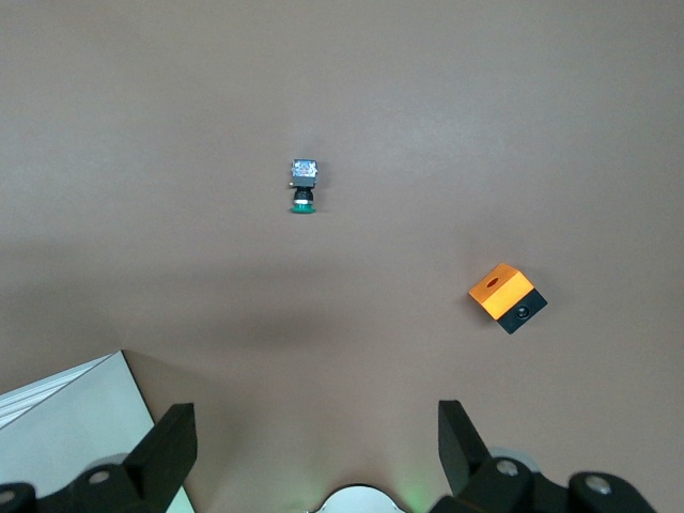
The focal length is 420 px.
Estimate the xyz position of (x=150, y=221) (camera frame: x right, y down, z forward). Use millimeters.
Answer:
(-315, -59, 667)

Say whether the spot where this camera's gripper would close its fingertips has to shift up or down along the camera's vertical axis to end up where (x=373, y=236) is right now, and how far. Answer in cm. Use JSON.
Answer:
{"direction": "up", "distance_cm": 9.4}

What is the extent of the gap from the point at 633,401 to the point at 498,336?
0.846 ft

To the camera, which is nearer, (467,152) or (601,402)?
(467,152)

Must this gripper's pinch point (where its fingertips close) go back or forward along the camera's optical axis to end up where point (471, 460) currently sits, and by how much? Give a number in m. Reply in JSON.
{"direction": "back", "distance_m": 0.051}

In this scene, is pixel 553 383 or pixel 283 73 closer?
pixel 283 73

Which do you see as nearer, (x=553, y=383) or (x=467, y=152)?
(x=467, y=152)

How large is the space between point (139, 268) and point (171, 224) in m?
0.093

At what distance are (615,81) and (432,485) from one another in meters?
0.719

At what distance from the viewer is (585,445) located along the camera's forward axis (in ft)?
2.310

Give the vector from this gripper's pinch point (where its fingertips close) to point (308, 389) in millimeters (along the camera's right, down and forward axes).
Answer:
(-51, 164, 541)

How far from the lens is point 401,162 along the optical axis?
25.17 inches

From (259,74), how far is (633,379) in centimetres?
78.0

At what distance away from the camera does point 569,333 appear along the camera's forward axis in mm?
673

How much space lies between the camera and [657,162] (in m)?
0.625

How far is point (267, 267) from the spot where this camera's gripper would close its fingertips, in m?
0.523

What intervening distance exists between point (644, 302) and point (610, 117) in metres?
0.300

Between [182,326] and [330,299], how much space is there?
255 mm

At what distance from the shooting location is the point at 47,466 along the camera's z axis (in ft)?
1.592

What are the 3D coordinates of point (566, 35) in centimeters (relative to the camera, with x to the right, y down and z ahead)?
(32.6, -32.6, 60.1)

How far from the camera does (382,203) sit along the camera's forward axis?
650 mm

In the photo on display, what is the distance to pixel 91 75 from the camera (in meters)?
0.633

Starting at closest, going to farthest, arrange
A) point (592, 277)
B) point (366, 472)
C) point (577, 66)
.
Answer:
point (577, 66) < point (592, 277) < point (366, 472)

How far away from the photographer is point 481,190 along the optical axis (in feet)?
2.105

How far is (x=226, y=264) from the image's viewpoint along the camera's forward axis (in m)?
0.674

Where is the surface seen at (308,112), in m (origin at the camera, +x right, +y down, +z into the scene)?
(-0.055, -0.223, 0.632)

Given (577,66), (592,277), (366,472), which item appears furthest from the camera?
(366,472)
